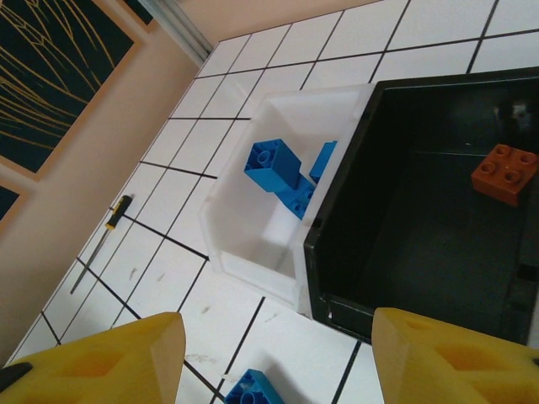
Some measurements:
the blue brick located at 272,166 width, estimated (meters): 0.049
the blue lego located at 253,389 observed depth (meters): 0.254
